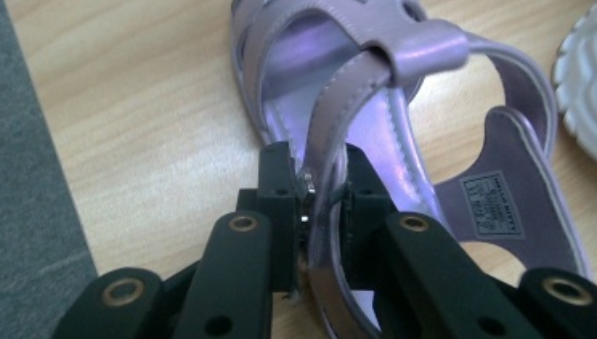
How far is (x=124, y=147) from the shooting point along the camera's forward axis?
0.436 feet

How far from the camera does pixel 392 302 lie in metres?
0.076

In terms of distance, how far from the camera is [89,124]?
0.133 meters

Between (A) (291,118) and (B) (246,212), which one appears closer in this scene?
(B) (246,212)

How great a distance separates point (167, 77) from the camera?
14.3 centimetres

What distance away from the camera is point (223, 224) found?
0.076 metres

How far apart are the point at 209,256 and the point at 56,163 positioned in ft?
2.623

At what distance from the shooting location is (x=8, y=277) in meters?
0.642

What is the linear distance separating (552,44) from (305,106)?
0.468ft

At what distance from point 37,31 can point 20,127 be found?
742 mm

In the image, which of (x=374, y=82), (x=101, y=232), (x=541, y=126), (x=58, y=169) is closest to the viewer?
(x=374, y=82)

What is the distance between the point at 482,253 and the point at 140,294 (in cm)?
13.3

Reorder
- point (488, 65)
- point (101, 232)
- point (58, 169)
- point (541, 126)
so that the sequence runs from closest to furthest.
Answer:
point (541, 126), point (101, 232), point (488, 65), point (58, 169)

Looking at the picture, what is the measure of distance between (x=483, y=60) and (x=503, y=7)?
3.6cm

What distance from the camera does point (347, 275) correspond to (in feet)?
0.294

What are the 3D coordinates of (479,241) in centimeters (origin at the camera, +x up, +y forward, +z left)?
(-2.7, 13.0, -6.6)

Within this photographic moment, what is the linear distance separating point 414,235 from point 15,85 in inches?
36.56

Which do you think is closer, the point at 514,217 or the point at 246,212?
the point at 246,212

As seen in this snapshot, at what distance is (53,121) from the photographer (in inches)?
5.17

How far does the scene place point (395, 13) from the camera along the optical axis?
8.1cm

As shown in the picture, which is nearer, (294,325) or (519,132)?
(519,132)

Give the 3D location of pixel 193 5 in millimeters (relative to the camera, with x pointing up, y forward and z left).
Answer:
(73, 154, 47)

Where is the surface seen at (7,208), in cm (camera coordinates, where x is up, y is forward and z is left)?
(-7.7, 66.8, 58.3)
